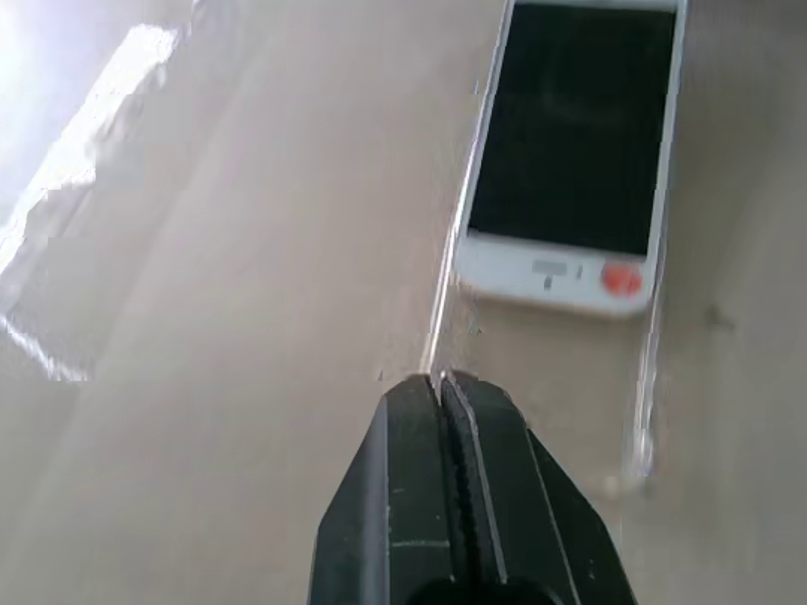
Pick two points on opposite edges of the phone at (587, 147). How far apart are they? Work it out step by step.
True size ≈ 5.6 cm
Opposite edges: (478, 129), (668, 161)
Apparent size = sqrt((668 - 478)^2 + (161 - 129)^2) = 193 px
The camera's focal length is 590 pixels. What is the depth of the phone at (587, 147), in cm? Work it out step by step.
Distance from the camera = focal length * true size / apparent size = 590 * 5.6 / 193 = 17.1 cm
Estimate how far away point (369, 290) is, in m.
0.173
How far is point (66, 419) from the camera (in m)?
0.164
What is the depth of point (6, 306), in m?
0.179
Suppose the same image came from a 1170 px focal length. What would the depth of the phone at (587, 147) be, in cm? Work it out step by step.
Distance from the camera = focal length * true size / apparent size = 1170 * 5.6 / 193 = 33.9 cm
